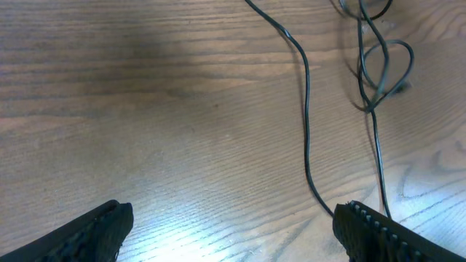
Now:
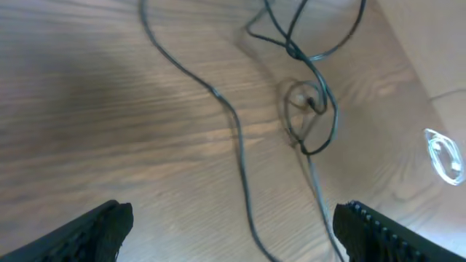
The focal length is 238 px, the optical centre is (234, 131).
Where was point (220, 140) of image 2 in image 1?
[275, 62]
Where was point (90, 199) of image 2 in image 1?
[158, 101]
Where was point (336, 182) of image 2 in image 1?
[392, 120]
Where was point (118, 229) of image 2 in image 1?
on the gripper
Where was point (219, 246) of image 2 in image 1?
[268, 159]
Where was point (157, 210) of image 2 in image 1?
[214, 119]
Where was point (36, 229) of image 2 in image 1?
[119, 118]
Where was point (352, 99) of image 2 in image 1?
[425, 35]
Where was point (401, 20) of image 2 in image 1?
out of view
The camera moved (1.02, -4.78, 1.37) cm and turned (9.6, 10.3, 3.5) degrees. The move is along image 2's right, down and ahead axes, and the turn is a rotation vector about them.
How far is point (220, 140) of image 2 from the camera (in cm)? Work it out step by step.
Same point in image 1: (275, 62)
Lens distortion: small
Corrected for the turn = (275, 62) rotated by (-9.6, -10.3, -3.5) degrees = (228, 103)
Shift in y = 103 − 140 = -37 px
Pixels from centre = 103 − 131 = -28 px
Depth = (focal length × move down − pixels from centre × move ahead) ÷ shift = (238 × (-4.78) − (-28) × 1.37) ÷ (-37) = (-1137.64 − (-38.36)) ÷ (-37) = -1099.28 ÷ (-37) = 29.7 cm
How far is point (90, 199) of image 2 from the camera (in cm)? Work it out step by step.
Same point in image 1: (158, 101)
Lens distortion: small
Corrected for the turn = (158, 101) rotated by (-9.6, -10.3, -3.5) degrees = (107, 147)
Shift in y = 147 − 199 = -52 px
Pixels from centre = 147 − 131 = 16 px
Depth = (focal length × move down − pixels from centre × move ahead) ÷ shift = (238 × (-4.78) − 16 × 1.37) ÷ (-52) = (-1137.64 − 21.92) ÷ (-52) = -1159.56 ÷ (-52) = 22.3 cm
